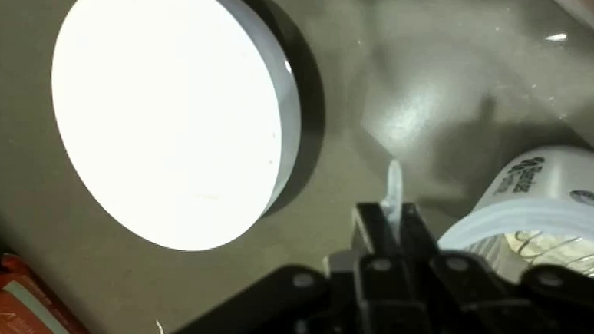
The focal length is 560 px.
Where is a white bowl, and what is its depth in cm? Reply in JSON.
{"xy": [174, 83], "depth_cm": 32.4}
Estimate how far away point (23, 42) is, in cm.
45.0
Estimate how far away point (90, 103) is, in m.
0.35
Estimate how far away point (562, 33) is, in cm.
28.1
